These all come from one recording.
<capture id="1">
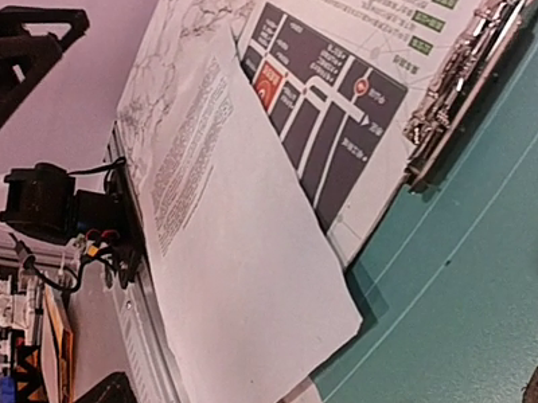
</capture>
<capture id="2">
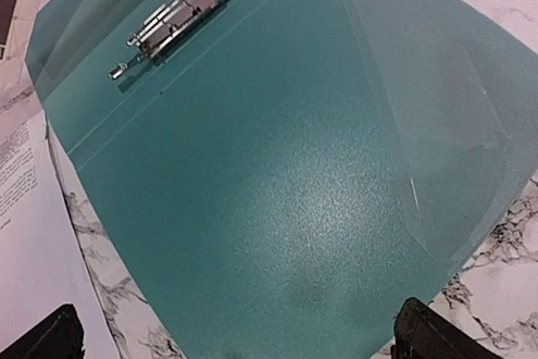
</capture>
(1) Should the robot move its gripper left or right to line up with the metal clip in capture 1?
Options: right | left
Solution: right
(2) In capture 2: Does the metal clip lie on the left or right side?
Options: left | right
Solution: left
